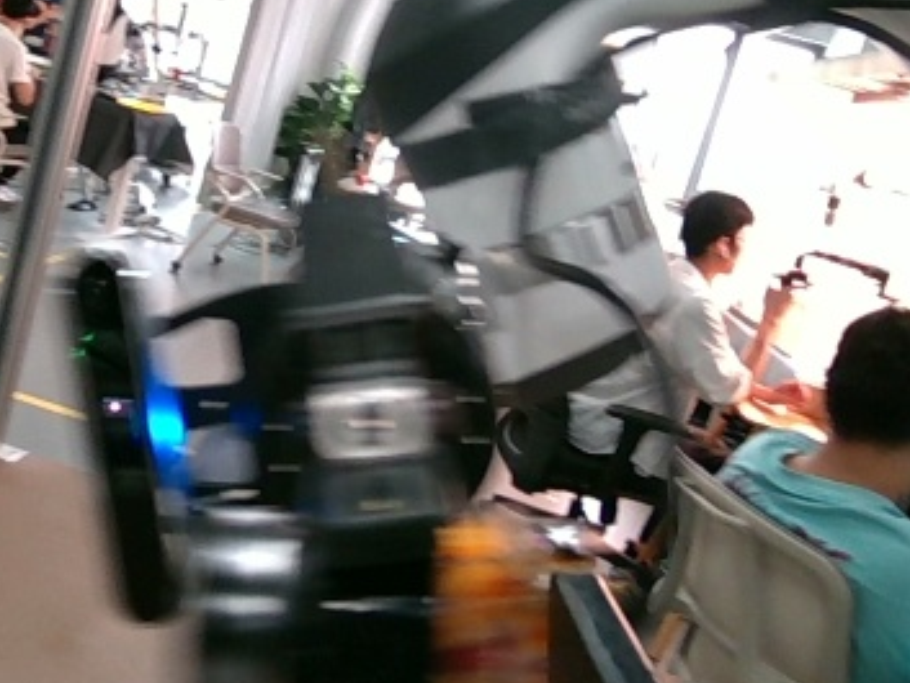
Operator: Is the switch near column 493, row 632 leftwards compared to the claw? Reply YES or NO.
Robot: NO
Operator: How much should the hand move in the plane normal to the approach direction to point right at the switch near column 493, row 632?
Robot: Go 4.8 centimetres right and 3.4 centimetres down.
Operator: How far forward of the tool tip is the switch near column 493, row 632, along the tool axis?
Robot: Close to 5.2 centimetres.
